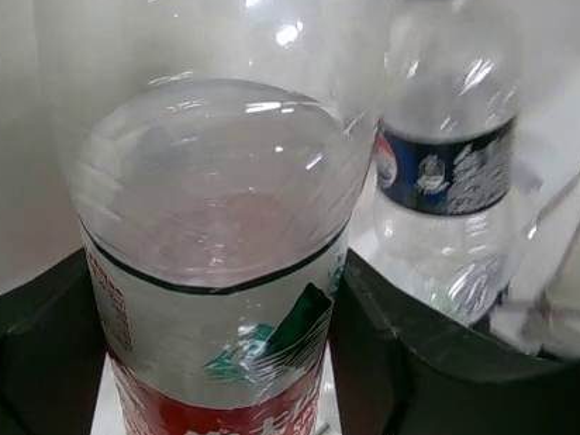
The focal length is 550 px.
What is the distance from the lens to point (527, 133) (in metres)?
0.427

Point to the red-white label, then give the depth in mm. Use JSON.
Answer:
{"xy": [224, 432], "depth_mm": 123}

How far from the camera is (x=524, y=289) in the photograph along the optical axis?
733mm

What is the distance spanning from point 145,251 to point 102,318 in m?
0.034

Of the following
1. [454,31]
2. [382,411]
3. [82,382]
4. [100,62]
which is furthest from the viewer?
[454,31]

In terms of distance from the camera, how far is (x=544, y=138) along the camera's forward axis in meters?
0.466

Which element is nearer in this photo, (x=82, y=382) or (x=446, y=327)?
(x=446, y=327)

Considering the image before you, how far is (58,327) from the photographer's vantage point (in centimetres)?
9.7

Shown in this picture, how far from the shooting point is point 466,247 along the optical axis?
0.263 m

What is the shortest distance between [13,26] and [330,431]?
0.419m

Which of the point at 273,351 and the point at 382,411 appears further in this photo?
the point at 273,351

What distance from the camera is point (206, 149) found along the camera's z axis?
0.366ft

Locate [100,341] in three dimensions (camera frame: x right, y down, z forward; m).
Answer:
(-0.043, 0.028, 0.124)

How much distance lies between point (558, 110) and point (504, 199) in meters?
0.244

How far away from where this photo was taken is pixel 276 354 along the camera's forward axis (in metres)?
0.113

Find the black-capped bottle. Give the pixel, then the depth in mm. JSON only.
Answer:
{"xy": [448, 130], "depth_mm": 219}

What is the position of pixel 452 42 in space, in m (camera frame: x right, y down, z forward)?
(0.059, -0.064, 0.205)

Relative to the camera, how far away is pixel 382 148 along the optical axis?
9.58 inches

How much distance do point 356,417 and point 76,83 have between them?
103mm
